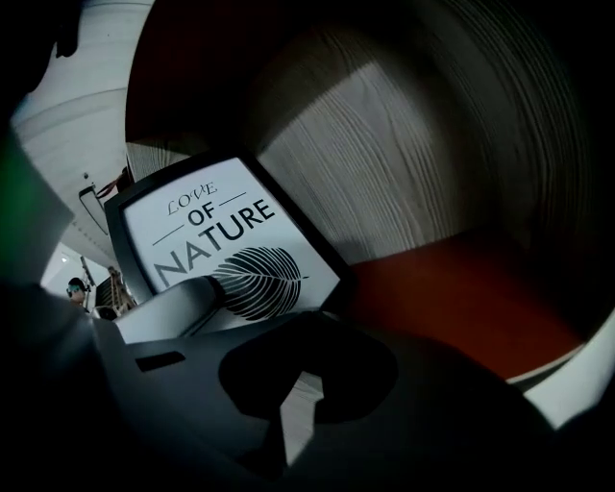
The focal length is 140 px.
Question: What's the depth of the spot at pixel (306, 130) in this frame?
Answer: roughly 12.6 centimeters

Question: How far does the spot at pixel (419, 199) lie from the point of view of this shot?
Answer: roughly 11.3 centimeters

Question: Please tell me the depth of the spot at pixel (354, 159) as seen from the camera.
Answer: roughly 12.3 centimeters

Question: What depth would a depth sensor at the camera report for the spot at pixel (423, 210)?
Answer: roughly 11.6 centimeters

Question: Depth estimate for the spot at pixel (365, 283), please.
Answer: roughly 13.9 centimeters

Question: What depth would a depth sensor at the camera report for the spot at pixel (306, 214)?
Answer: roughly 17.6 centimeters

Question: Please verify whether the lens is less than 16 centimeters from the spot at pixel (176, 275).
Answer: yes

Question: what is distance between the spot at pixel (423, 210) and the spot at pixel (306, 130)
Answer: roughly 14.0 centimeters

